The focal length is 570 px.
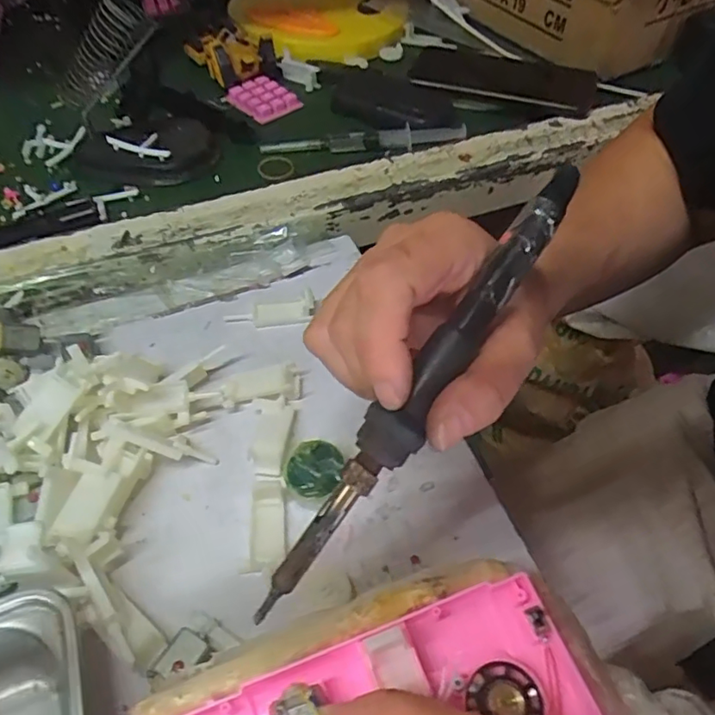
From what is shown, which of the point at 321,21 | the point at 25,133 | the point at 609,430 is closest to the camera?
the point at 609,430

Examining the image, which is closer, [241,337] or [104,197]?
[241,337]

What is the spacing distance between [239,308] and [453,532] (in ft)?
0.650

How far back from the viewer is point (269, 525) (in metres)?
0.290

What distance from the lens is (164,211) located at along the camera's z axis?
41.7 centimetres

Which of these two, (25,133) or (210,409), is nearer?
(210,409)

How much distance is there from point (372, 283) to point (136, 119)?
414 millimetres

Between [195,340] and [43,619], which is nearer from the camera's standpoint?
[43,619]

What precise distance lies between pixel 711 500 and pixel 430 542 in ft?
0.647

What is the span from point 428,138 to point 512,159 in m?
0.075

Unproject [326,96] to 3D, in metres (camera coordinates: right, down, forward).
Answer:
(-0.030, -0.252, 0.554)

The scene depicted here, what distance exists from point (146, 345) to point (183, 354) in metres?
0.026

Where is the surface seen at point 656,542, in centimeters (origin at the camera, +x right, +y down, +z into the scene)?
(18.0, 11.1, 34.5)

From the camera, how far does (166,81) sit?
540 mm

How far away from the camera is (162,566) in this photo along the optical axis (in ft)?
0.921

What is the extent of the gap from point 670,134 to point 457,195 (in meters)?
0.167

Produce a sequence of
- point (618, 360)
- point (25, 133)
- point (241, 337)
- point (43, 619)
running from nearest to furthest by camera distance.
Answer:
point (43, 619) → point (241, 337) → point (25, 133) → point (618, 360)

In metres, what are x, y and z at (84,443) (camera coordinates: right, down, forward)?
(-0.144, 0.045, 0.302)

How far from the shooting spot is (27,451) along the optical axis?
28.8 centimetres

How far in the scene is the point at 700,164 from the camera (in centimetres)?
33.7

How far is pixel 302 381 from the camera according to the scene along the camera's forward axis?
1.145 feet

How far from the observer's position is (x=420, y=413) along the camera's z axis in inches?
7.74

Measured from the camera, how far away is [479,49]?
612mm
